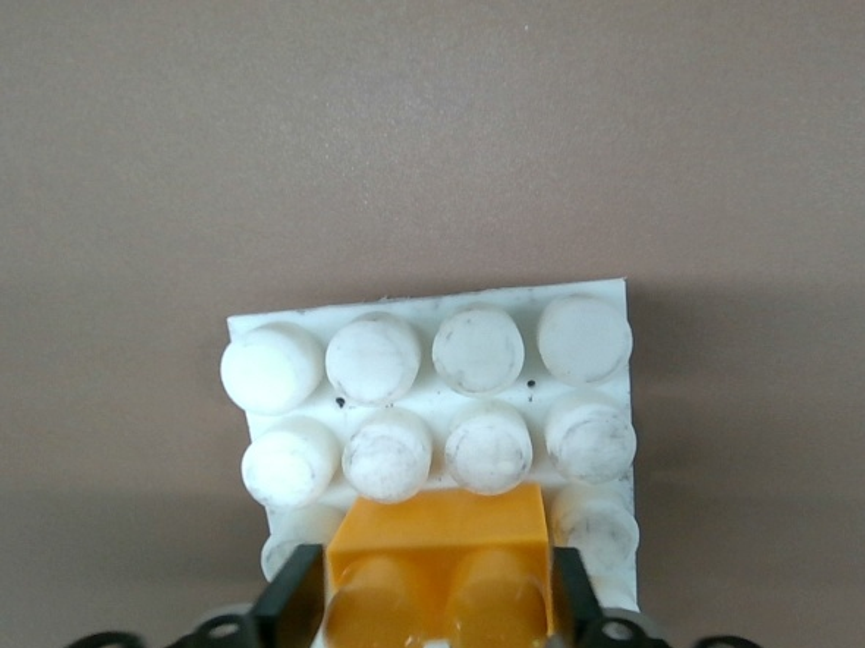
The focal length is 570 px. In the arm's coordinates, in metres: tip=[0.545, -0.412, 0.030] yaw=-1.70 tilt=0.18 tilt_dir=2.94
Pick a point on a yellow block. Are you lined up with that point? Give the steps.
Yellow block: at (440, 572)
Going straight down, the gripper lands at: (438, 573)
Gap right in the image ≈ 0.001 m
Gap up in the image ≈ 0.006 m
Image right, in the arm's axes = (cos(yaw), sin(yaw)) = (cos(-1.70), sin(-1.70)) = (-0.129, -0.992)
Image up, in the arm's axes = (-sin(yaw), cos(yaw)) = (0.992, -0.129)
Move = gap right × image right + gap up × image up = 0.001 × (-0.129, -0.992) + 0.006 × (0.992, -0.129) = (0.006, -0.002) m
New position = tip + move = (0.545, -0.412) + (0.006, -0.002) = (0.551, -0.414) m
Distance to move = √(0.006² + (-0.002)²) = 0.006 m
Lined up (within 0.02 m)? 0.006 < 0.02, so yes
